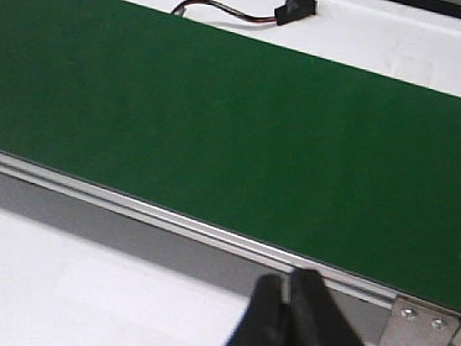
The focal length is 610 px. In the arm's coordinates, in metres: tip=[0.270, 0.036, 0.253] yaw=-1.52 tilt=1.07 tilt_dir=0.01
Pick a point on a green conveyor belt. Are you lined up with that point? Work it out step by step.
Green conveyor belt: pixel (263, 139)
Where the gripper would land if it went straight down: below the image
Error right in the image ≈ -0.008 m
Error up in the image ≈ 0.196 m
Image right, in the arm's axes = (cos(yaw), sin(yaw)) = (cos(-1.52), sin(-1.52)) = (0.051, -0.999)
Image up, in the arm's axes = (-sin(yaw), cos(yaw)) = (0.999, 0.051)
Move = error right × image right + error up × image up = -0.008 × (0.051, -0.999) + 0.196 × (0.999, 0.051) = (0.195, 0.018) m
Goal = tip + move = (0.270, 0.036) + (0.195, 0.018) = (0.465, 0.054) m
Distance to move = √(0.195² + 0.018²) = 0.196 m
Lined up (within 0.02 m)? 0.196 ≥ 0.02, so no
